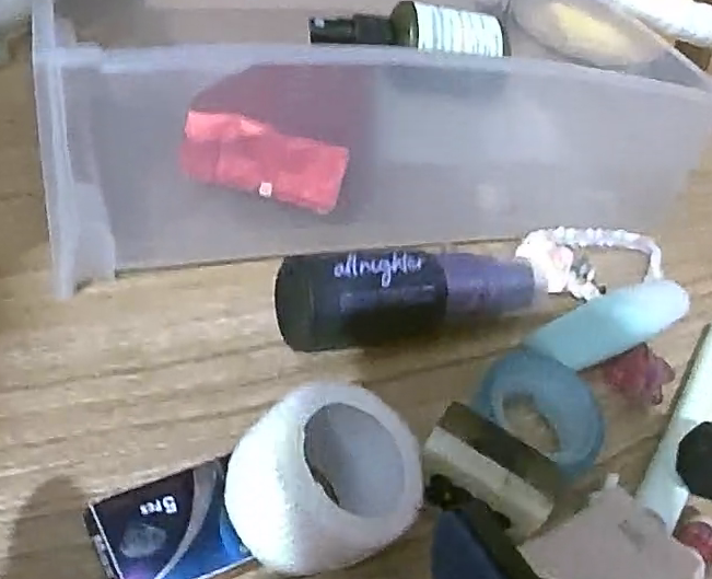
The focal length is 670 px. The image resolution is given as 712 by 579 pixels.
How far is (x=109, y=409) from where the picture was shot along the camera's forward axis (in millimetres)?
161

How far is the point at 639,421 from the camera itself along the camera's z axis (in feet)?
0.67

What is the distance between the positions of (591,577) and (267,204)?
0.13 metres

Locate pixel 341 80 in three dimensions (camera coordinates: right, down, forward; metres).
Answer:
(-0.002, -0.054, 0.170)

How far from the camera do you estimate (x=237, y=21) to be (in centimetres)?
30.6

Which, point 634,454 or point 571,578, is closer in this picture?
point 571,578

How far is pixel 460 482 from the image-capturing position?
5.89 inches

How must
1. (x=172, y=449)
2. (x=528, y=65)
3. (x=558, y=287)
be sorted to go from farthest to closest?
(x=558, y=287), (x=528, y=65), (x=172, y=449)

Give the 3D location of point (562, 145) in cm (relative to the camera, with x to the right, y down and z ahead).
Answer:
(7.3, -4.9, 22.3)

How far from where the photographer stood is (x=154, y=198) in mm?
176

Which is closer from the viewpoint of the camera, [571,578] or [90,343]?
[571,578]

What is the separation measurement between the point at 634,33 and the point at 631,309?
143mm

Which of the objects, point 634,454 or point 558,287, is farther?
point 558,287

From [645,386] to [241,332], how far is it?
0.452 feet

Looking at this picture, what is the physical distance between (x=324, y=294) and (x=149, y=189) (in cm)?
5.4

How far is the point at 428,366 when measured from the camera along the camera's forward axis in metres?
0.20

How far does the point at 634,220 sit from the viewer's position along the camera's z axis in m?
0.28

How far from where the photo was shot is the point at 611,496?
0.16m

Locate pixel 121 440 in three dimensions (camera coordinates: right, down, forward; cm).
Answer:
(-5.7, 3.8, 15.6)

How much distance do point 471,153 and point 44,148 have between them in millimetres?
129

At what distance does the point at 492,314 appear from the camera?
211mm

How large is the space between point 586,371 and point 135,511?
0.15 m

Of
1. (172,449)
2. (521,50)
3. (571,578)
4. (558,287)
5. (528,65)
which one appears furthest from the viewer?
(521,50)
